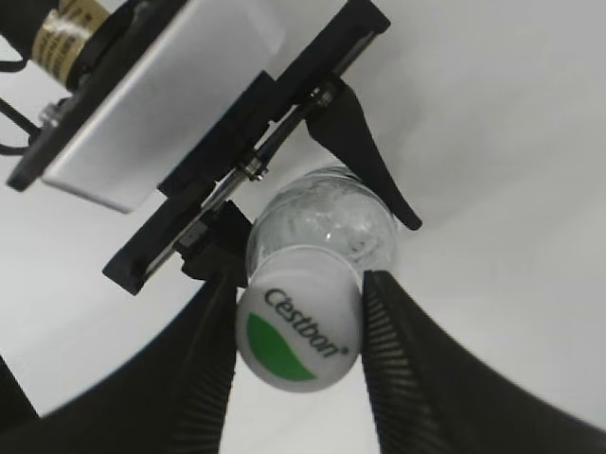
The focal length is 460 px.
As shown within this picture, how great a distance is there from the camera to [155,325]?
33.1 centimetres

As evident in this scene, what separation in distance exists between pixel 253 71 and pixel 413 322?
0.081 m

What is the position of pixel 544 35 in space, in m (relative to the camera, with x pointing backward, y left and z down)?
(-0.296, -0.151, -0.111)

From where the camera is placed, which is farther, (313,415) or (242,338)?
(313,415)

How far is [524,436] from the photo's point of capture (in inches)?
2.24

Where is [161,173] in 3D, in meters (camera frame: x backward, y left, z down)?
(-0.134, 0.041, -0.011)

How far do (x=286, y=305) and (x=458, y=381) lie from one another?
0.171ft

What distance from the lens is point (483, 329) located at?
0.301m

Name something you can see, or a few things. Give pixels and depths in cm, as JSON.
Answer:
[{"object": "white cap", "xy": [298, 331], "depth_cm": 11.5}]

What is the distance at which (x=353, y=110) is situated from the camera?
0.216 m

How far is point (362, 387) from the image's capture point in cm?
31.4

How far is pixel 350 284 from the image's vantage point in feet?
0.395

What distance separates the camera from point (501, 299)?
300 mm

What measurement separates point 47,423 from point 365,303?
0.070 metres

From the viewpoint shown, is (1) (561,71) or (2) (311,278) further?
(1) (561,71)

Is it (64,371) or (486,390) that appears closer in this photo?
(486,390)

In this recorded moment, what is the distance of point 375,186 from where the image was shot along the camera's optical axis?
0.756 ft

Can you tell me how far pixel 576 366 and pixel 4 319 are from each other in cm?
39.5
